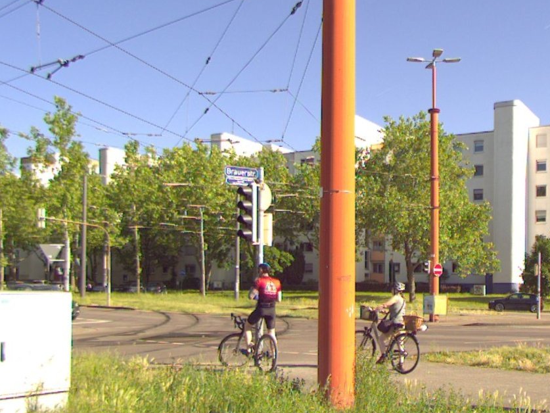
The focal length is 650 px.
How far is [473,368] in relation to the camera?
11.2 meters

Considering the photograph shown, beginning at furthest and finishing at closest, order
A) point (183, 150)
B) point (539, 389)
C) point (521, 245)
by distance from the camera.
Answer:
point (521, 245), point (183, 150), point (539, 389)

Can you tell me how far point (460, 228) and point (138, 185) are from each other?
29462 mm

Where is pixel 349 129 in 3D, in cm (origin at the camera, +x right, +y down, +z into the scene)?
(90, -87, 777)

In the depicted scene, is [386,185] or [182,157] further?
[182,157]

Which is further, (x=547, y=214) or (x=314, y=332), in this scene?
(x=547, y=214)

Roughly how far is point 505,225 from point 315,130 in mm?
64729

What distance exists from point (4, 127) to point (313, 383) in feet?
173

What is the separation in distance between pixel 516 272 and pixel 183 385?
2587 inches

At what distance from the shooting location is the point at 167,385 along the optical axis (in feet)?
27.4

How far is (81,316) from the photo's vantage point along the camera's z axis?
3115cm

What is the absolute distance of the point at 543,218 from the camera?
6934 cm

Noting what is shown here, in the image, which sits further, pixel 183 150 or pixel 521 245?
pixel 521 245

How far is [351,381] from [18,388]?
145 inches

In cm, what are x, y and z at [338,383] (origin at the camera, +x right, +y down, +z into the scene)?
(74, 199, 742)

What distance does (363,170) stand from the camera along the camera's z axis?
57.1 m

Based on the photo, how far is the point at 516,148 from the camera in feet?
226

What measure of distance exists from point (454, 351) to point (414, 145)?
45.4 m

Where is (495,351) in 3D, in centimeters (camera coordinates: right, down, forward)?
(460, 287, 1279)

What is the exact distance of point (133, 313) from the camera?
33570 mm

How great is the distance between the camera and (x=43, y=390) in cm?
743

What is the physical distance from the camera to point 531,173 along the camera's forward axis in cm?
7071

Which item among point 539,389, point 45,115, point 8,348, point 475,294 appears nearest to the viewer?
point 8,348
